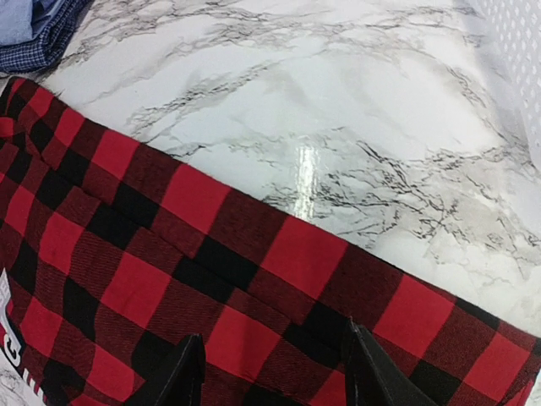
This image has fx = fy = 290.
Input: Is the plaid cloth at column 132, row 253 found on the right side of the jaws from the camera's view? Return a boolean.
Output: false
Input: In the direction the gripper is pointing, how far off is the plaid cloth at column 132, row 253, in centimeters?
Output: About 8.3 centimeters along the axis.
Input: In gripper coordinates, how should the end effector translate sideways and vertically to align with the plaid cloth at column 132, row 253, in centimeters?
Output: Shift 8.7 centimeters to the left and 2.1 centimeters down.
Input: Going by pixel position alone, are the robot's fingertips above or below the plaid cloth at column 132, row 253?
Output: In the image, the robot's fingertips are below the plaid cloth at column 132, row 253.
